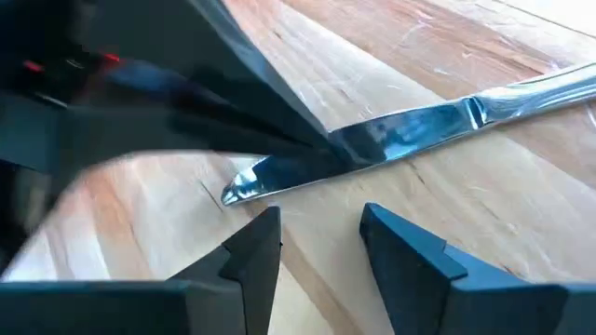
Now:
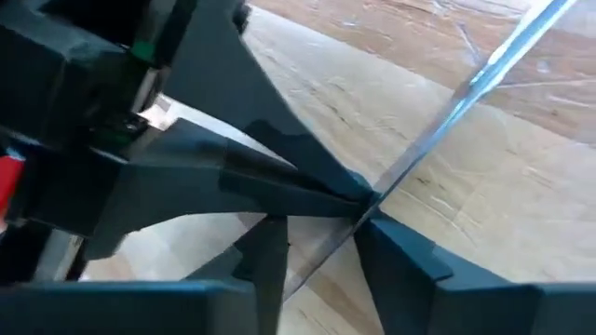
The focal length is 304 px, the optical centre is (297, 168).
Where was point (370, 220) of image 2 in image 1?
on the gripper
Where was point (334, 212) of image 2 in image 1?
moved
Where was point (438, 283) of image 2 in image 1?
on the gripper
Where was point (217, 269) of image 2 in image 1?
on the gripper
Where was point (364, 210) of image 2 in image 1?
on the gripper
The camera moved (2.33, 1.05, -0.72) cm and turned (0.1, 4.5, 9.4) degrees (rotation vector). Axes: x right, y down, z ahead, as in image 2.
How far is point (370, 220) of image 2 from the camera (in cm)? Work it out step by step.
Same point in image 1: it moves with the camera, so can't triangulate
Estimated depth ~ 9.3 cm
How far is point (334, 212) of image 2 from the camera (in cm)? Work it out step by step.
Same point in image 1: it moved, so can't triangulate
Estimated depth ~ 10.2 cm
